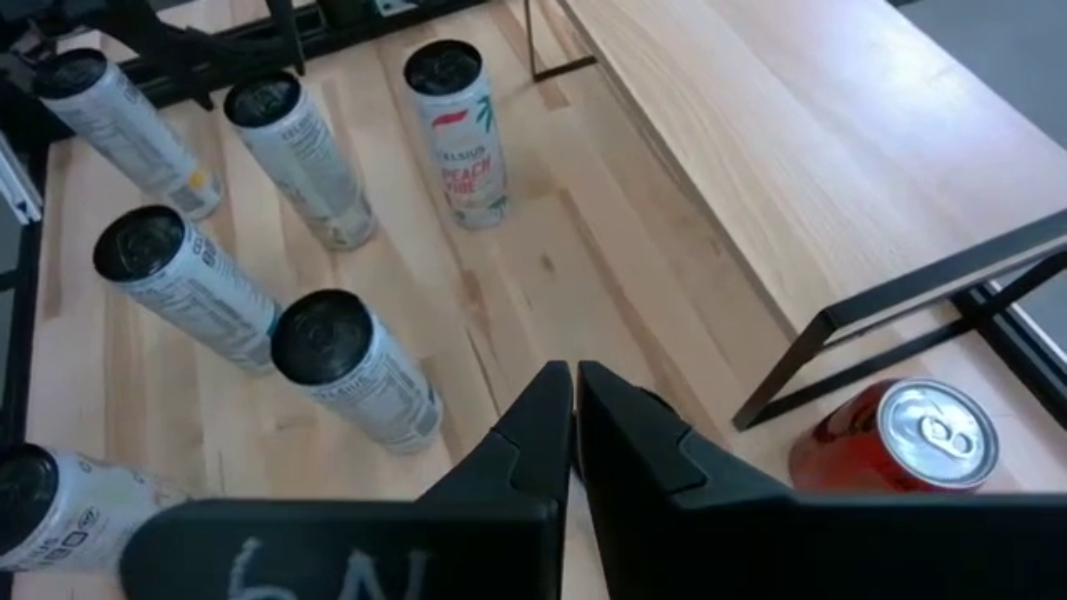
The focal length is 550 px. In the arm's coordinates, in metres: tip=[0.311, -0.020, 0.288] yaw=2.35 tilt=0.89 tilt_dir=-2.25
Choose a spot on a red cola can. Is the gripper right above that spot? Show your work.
Red cola can: at (902, 437)
Spot straight below the gripper: (605, 544)
Error right in the image ≈ 0.154 m
Error up in the image ≈ 0.036 m
Image right, in the arm's axes = (cos(yaw), sin(yaw)) = (cos(2.35), sin(2.35)) = (-0.703, 0.711)
Image up, in the arm's axes = (-sin(yaw), cos(yaw)) = (-0.711, -0.703)
Move = error right · image right + error up · image up = 0.154 · (-0.703, 0.711) + 0.036 · (-0.711, -0.703) = (-0.134, 0.084) m
New position = tip + move = (0.311, -0.020) + (-0.134, 0.084) = (0.177, 0.064) m
Distance to move = √((-0.134)² + 0.084²) = 0.158 m
Lined up (within 0.02 m)? 0.158 ≥ 0.02, so no
